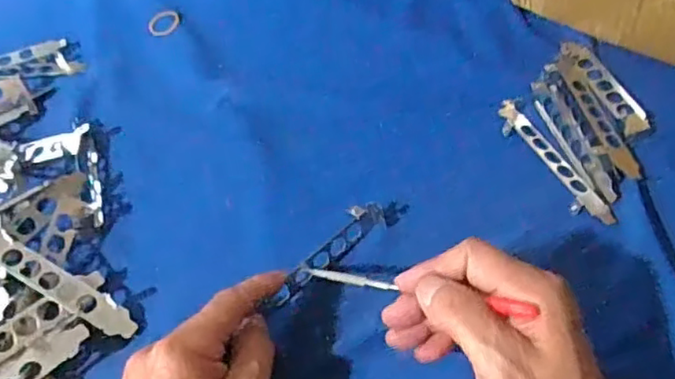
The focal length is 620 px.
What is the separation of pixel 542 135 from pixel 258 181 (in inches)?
8.60

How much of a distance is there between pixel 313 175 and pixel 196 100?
13.8cm

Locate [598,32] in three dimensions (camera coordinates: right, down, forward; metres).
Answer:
(0.216, -0.129, 0.488)

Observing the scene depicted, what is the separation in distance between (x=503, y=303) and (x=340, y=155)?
0.221 meters

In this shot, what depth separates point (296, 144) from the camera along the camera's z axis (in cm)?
49.3

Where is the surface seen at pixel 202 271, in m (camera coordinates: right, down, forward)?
(-0.092, 0.057, 0.443)

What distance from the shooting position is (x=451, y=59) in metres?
0.513

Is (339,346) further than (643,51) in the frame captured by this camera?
No

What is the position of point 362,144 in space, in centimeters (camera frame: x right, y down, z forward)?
(2.1, -3.5, 48.1)

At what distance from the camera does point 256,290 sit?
364 mm

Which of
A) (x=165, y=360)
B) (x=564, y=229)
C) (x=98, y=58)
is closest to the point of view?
(x=165, y=360)

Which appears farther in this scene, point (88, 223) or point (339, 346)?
point (88, 223)

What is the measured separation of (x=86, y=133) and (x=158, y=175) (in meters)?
0.076

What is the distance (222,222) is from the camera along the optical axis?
0.466 metres

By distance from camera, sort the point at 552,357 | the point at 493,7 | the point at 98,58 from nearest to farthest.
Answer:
the point at 552,357, the point at 493,7, the point at 98,58

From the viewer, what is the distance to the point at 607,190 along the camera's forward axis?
410 mm

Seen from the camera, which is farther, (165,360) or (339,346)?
(339,346)

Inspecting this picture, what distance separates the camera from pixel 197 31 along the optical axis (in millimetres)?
600

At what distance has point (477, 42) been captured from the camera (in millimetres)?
519

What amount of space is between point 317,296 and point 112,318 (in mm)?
132

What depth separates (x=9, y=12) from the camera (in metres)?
0.670

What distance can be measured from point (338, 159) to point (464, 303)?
213 millimetres

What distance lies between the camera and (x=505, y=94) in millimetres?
482
